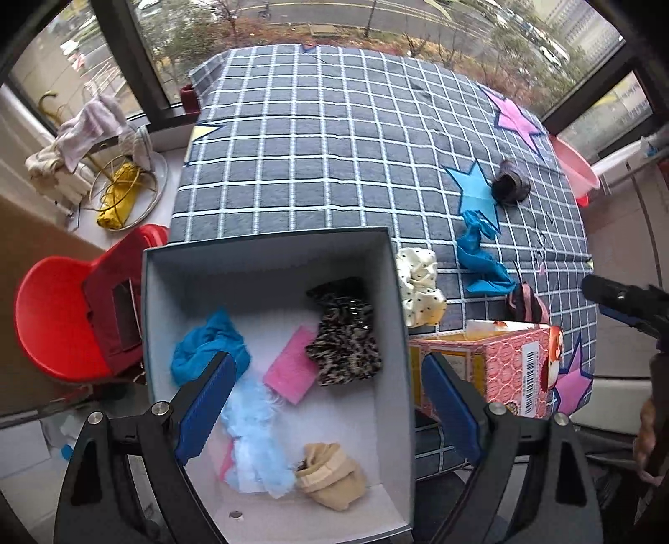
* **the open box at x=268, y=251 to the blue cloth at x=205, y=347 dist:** 0.101 m
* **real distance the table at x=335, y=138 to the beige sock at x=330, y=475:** 0.407 m
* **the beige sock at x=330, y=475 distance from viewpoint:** 0.202 m
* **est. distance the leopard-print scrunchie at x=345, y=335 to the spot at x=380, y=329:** 0.034 m
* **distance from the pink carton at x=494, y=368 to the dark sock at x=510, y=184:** 0.315 m
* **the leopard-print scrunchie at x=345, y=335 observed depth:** 0.241 m
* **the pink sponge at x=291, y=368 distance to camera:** 0.239 m
